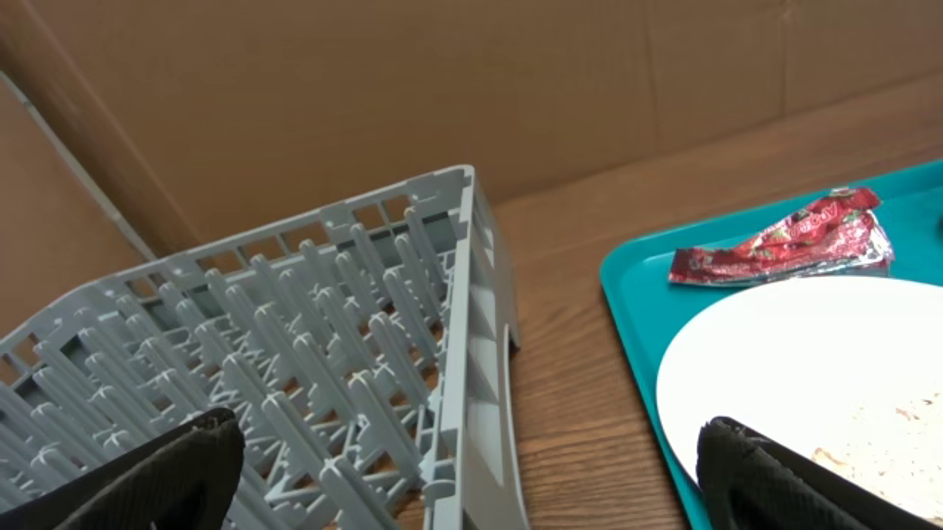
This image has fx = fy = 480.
<question>To grab the teal tray located at 653,306, do I steer left or right? Return JSON.</question>
<answer>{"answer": "right"}</answer>
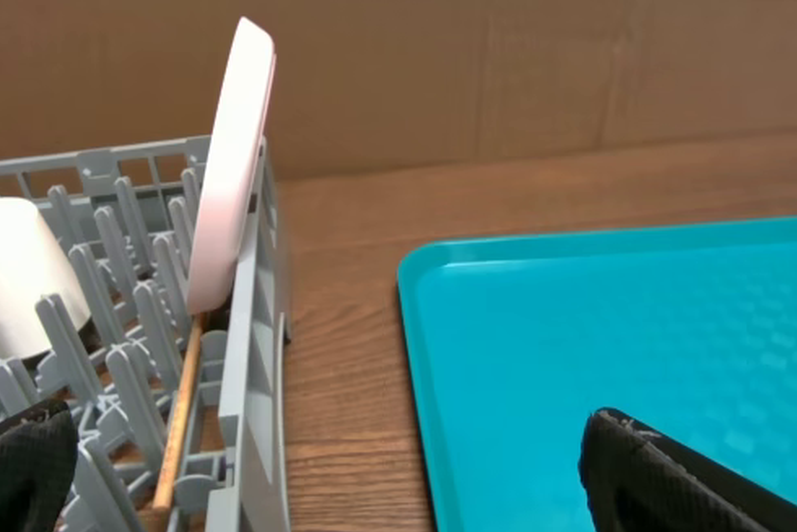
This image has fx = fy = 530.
<question>To grab the dish rack located at 238,475, do I steer left or right? Return JSON.</question>
<answer>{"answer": "left"}</answer>
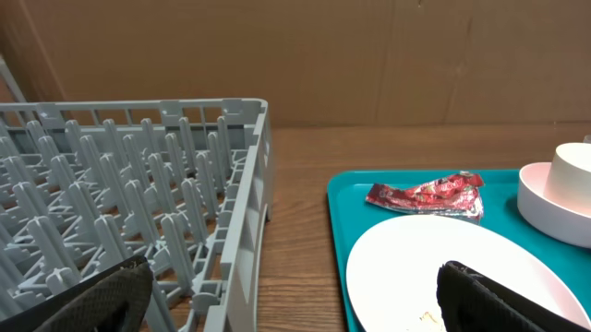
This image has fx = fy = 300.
<question>To grab the cup located at 567,189, do I steer left or right? Return JSON.</question>
<answer>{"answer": "right"}</answer>
